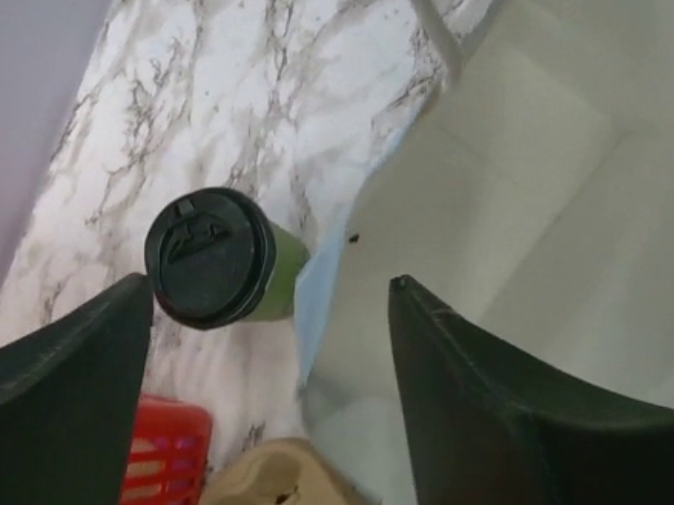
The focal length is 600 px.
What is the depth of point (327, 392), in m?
0.433
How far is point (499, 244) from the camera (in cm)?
40.4
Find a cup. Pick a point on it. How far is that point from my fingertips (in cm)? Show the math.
Where the fingertips would meet: pixel (270, 287), depth ≈ 14.9 cm
Cup: pixel (221, 264), depth ≈ 36.4 cm
Forward = object depth − fingertip depth = 36.4 − 14.9 = 21.5 cm
Right of the fingertips ≈ -3.8 cm
Down from the fingertips ≈ 1.3 cm
Distance = √(forward² + right² + down²) = √(21.5² + (-3.8)² + 1.3²) = 21.9 cm
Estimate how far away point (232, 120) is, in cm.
53.2
